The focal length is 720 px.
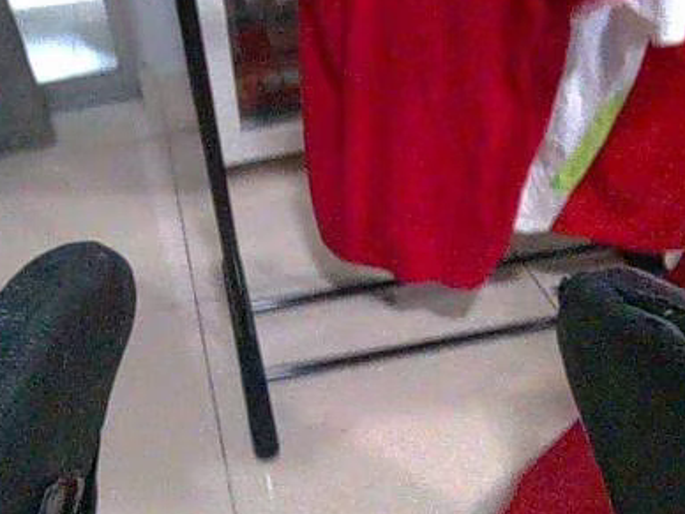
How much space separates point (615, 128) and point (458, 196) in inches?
8.45

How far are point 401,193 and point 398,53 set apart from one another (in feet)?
0.59

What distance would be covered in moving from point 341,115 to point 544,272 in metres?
0.49

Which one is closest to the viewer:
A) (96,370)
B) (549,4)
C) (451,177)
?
(96,370)

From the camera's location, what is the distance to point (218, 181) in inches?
33.25

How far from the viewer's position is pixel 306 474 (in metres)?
0.93

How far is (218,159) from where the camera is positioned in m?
0.82

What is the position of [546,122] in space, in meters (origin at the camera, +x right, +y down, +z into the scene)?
(0.216, -0.142, 0.774)

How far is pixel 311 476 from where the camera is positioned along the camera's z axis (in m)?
0.92

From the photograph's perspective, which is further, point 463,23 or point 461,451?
point 461,451

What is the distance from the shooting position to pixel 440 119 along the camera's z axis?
31.79 inches

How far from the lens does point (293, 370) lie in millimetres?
1042

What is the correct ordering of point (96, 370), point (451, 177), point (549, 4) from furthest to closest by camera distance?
point (451, 177)
point (549, 4)
point (96, 370)

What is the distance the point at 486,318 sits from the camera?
3.643ft

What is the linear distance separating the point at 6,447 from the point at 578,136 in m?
0.85

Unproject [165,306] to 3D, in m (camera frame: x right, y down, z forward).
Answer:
(-0.281, 0.080, 1.129)

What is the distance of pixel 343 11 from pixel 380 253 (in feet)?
1.08

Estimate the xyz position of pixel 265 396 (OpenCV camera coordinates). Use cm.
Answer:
(-10.5, 19.1, 97.9)

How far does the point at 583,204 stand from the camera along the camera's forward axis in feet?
3.22

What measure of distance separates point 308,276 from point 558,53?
592 millimetres

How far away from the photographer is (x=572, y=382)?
102mm

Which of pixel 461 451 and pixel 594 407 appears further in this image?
pixel 461 451

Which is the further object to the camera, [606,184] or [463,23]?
[606,184]
